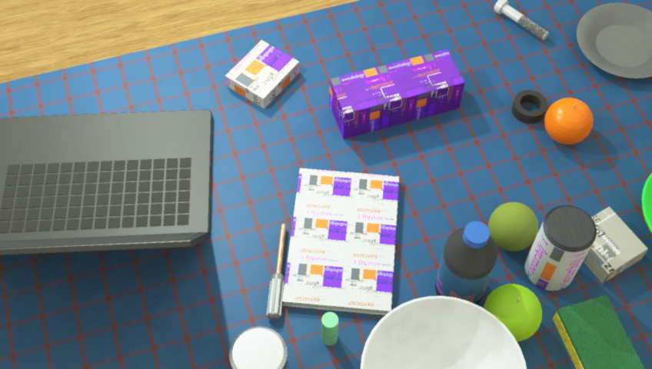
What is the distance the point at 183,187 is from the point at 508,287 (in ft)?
1.547

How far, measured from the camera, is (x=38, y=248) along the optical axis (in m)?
0.978

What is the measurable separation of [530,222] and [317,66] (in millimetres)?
429

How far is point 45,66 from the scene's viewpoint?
91.49 inches

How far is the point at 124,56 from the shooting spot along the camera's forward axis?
4.461 feet

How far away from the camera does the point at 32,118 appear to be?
1281 millimetres

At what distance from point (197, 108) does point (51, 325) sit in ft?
1.281

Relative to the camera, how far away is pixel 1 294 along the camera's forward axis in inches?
44.96

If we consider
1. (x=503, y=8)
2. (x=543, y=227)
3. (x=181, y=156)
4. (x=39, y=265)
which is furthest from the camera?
(x=503, y=8)

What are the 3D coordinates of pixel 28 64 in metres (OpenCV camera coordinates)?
(-0.808, -0.325, 2.327)

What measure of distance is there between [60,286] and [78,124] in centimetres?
26.0

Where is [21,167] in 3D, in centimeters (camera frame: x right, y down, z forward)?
(-43.9, -2.5, 123.3)

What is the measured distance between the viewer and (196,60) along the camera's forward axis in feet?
4.448

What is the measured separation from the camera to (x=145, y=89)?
1325mm

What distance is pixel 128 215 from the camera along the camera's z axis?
1192 millimetres

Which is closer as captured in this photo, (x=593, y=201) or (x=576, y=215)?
(x=576, y=215)

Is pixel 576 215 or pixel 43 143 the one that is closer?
pixel 576 215
